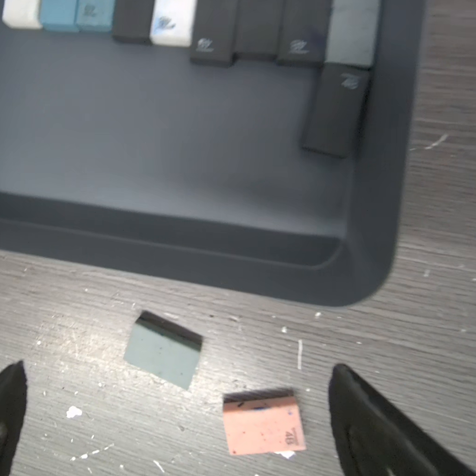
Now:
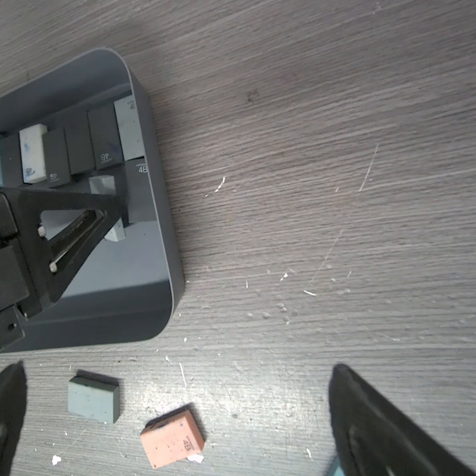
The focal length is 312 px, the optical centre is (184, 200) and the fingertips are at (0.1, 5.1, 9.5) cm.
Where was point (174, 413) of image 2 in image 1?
[274, 396]
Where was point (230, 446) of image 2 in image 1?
[334, 448]
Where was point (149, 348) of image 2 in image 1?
[262, 311]
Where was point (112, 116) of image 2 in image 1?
out of view
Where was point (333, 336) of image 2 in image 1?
out of view
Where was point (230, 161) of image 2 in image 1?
[461, 117]
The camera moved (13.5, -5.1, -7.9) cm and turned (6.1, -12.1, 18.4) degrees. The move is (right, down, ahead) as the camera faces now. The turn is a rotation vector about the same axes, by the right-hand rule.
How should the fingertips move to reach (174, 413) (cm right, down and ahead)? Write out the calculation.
Same point in image 1: (274, 396)
Lens distortion: small
With the camera's turn undone = (274, 396) rotated by (-6.1, 12.1, -18.4) degrees = (439, 414)
Parallax in x = 439 - 174 = 265 px
Pixels from centre = 439 - 184 = 255 px
Depth = (focal length * move right - pixels from centre * move ahead) / parallax = (312 * 13.5 - 255 * (-7.9)) / 265 = (4212 - (-2014.5)) / 265 = 6226.5 / 265 = 23.5 cm
Right of the camera ~ -0.7 cm
Down from the camera ~ 15.0 cm
From the fingertips = (right, down, depth) - fingertips = (-0.7, 15.0, 23.5) - (0.1, 5.1, 9.5) = (-0.8, 9.9, 14.0) cm
If I closed now, would that point be between the fingertips? no
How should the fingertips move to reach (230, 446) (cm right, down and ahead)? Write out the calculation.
Same point in image 1: (334, 448)
Lens distortion: small
With the camera's turn undone = (334, 448) rotated by (-6.1, 12.1, -18.4) degrees = (551, 468)
Parallax in x = 551 - 230 = 321 px
Pixels from centre = 551 - 184 = 367 px
Depth = (focal length * move right - pixels from centre * move ahead) / parallax = (312 * 13.5 - 367 * (-7.9)) / 321 = (4212 - (-2899.3)) / 321 = 7111.3 / 321 = 22.2 cm
Right of the camera ~ 3.3 cm
Down from the camera ~ 16.4 cm
From the fingertips = (right, down, depth) - fingertips = (3.3, 16.4, 22.2) - (0.1, 5.1, 9.5) = (3.2, 11.3, 12.7) cm
If I closed now, would that point be between the fingertips? no
